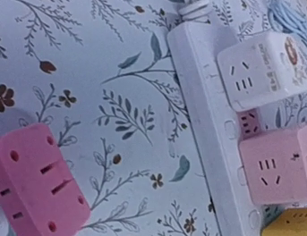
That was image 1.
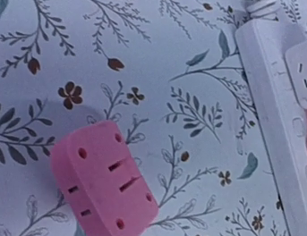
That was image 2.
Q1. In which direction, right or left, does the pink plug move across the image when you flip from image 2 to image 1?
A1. Left.

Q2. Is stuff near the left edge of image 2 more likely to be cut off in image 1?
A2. Yes.

